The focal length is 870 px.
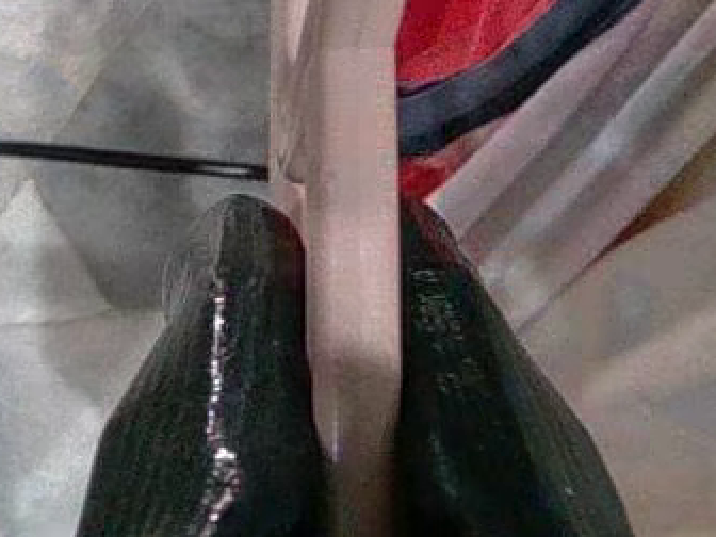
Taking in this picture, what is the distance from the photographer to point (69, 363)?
0.740 meters

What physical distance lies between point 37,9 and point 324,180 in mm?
903

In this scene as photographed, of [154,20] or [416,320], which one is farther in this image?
[154,20]

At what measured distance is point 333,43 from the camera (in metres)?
0.068

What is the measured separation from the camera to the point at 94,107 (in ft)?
2.742

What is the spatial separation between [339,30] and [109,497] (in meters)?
0.039

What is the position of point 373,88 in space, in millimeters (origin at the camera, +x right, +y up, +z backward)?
(1, 14, -68)

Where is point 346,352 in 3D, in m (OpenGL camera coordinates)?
(-0.001, -0.006, -0.065)

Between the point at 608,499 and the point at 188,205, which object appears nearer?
the point at 608,499

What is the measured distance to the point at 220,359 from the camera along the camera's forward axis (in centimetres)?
6.4

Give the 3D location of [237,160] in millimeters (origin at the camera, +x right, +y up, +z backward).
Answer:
(-120, 106, -844)

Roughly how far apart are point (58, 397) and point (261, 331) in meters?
0.714

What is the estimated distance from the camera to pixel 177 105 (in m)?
0.862

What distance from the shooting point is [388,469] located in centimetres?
6.5

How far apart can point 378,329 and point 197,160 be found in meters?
0.787

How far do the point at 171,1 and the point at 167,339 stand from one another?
0.914 metres

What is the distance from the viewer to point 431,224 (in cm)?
7.7

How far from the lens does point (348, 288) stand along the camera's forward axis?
65 millimetres

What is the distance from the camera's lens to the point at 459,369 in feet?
0.214
